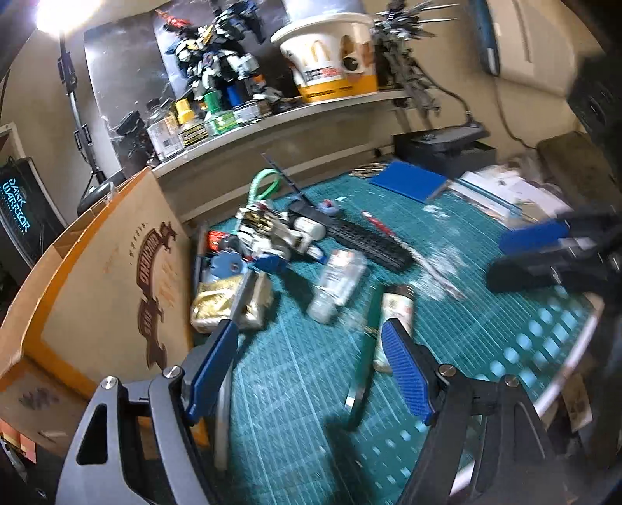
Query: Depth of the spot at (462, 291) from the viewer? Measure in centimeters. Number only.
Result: 18.6
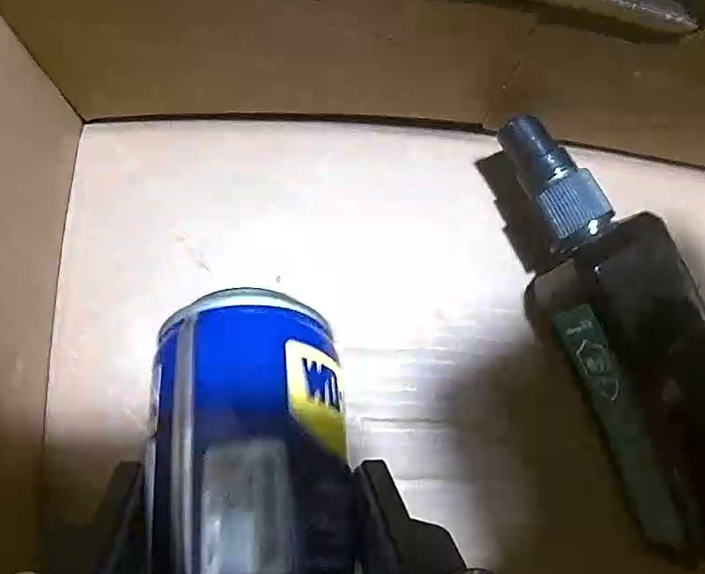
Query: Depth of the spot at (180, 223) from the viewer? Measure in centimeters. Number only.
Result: 18.7
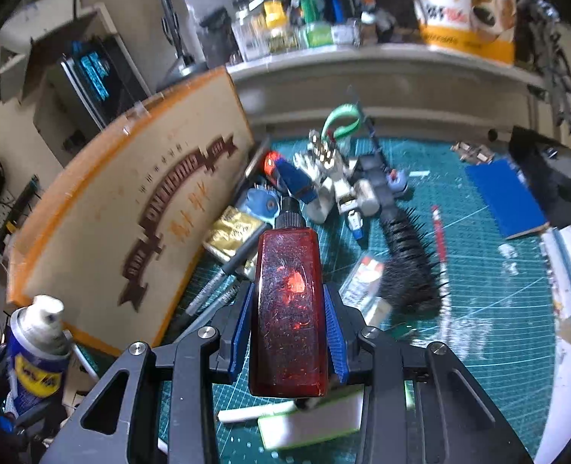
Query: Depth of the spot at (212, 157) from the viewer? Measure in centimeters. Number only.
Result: 26.0
